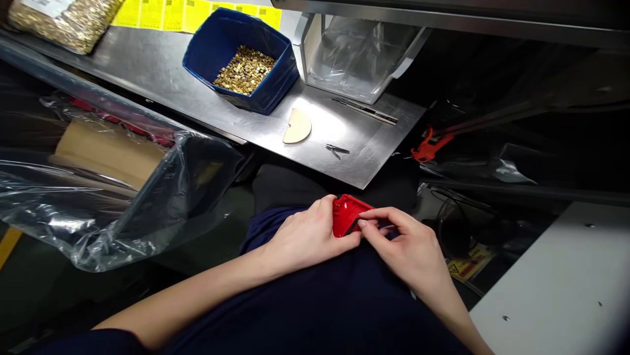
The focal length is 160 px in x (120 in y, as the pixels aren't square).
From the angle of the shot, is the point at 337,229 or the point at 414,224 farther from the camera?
the point at 337,229

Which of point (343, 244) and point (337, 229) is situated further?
point (337, 229)

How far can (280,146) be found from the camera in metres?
0.36

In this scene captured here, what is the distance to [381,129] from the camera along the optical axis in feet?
1.19

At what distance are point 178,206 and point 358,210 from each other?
0.34 meters

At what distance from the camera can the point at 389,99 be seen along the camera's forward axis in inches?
14.02

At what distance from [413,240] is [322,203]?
0.14 metres

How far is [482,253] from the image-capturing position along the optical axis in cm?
103.5

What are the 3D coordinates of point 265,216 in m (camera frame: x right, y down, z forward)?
(-0.121, 0.112, 0.339)

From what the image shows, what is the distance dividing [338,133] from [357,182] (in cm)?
15.9

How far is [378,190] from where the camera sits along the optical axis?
1.437 feet

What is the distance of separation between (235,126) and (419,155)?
483 mm

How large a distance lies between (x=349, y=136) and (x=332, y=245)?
0.30 metres

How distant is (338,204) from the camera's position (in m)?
0.31

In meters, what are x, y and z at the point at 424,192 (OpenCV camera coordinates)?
(0.631, 0.122, 0.951)

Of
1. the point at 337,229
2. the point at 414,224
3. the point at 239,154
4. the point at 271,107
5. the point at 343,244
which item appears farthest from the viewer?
the point at 239,154

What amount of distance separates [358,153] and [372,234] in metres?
0.24

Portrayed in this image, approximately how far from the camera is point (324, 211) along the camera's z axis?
0.24 m

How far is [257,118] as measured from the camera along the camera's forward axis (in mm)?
360

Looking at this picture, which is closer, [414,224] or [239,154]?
[414,224]

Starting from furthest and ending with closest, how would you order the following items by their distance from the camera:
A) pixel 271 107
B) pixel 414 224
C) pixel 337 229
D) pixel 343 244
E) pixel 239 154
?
pixel 239 154 → pixel 271 107 → pixel 337 229 → pixel 343 244 → pixel 414 224

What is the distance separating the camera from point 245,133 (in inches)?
14.35

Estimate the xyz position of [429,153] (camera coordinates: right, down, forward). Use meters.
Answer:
(0.301, -0.089, 0.435)
